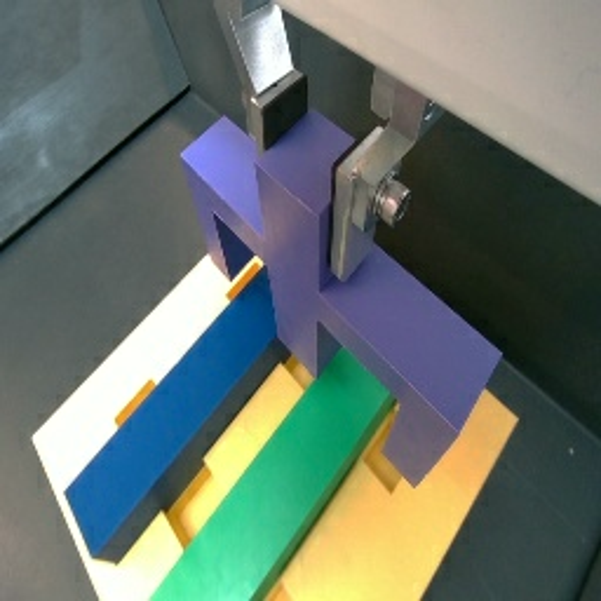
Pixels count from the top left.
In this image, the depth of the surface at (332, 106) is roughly 33 cm.
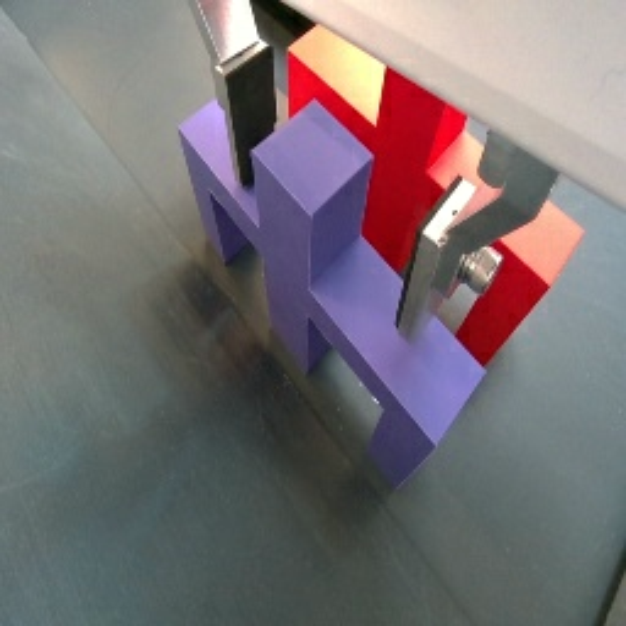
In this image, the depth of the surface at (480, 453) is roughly 19 cm.
